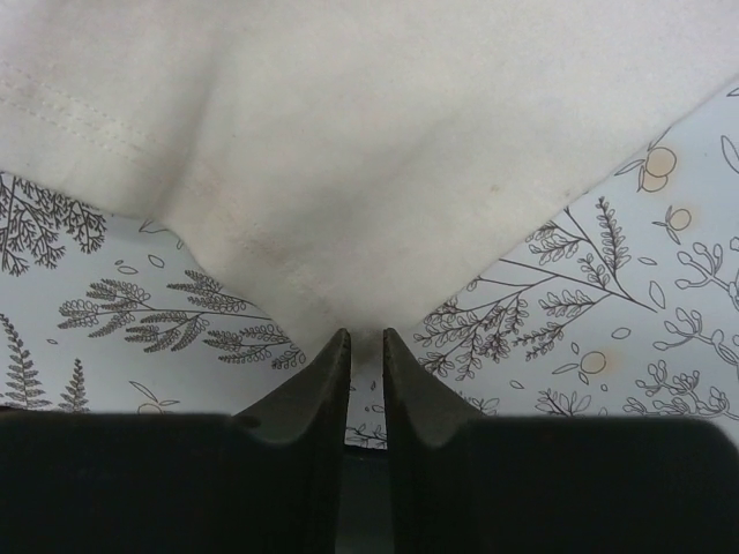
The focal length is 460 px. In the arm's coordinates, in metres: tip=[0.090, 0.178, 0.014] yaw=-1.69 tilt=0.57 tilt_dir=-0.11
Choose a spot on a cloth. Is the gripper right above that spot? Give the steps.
Cloth: at (344, 155)
Spot straight below the gripper: (365, 336)
Gap right in the image ≈ -0.006 m
Gap up in the image ≈ 0.059 m
Image right, in the arm's axes = (cos(yaw), sin(yaw)) = (cos(-1.69), sin(-1.69)) = (-0.119, -0.993)
Image up, in the arm's axes = (-sin(yaw), cos(yaw)) = (0.993, -0.119)
Move = gap right × image right + gap up × image up = -0.006 × (-0.119, -0.993) + 0.059 × (0.993, -0.119) = (0.059, -0.001) m
Target = tip + move = (0.090, 0.178) + (0.059, -0.001) = (0.149, 0.177) m
Distance to move = √(0.059² + (-0.001)²) = 0.059 m
Lined up (within 0.02 m)? 0.059 ≥ 0.02, so no
